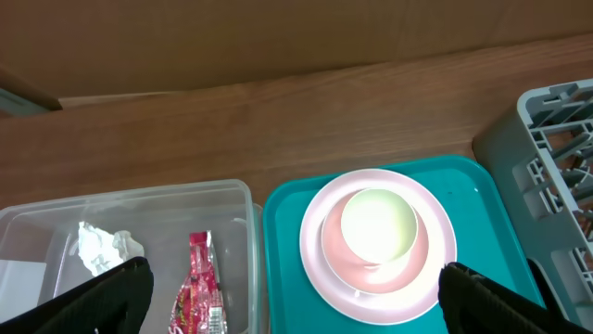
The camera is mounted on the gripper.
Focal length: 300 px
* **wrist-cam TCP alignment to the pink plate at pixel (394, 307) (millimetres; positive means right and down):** [+111, +222]
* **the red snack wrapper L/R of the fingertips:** left
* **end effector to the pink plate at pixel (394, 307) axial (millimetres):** 167
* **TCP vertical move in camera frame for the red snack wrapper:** down
